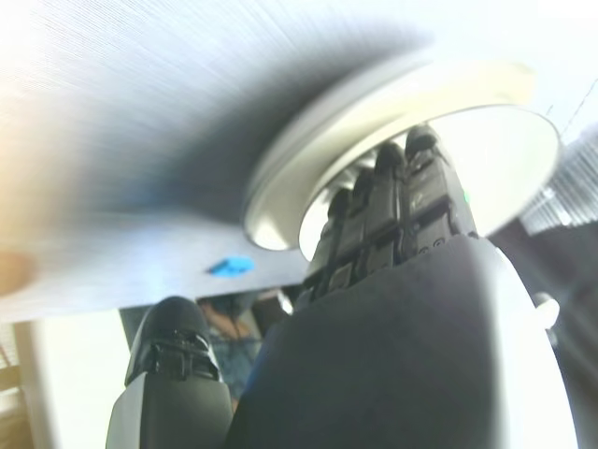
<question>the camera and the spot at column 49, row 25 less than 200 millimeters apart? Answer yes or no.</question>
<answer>Yes</answer>
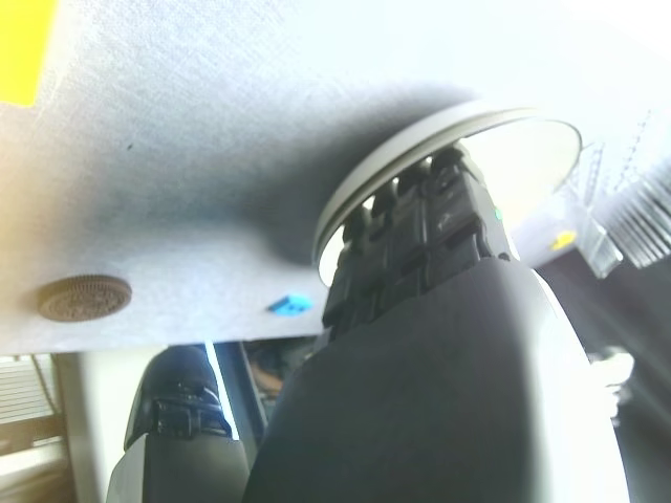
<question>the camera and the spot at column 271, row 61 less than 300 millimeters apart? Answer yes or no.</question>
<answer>Yes</answer>
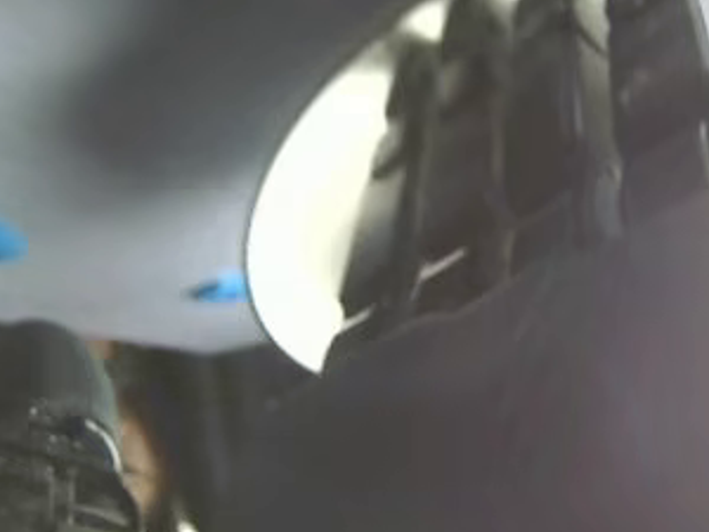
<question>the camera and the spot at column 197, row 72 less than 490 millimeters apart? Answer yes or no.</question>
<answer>Yes</answer>
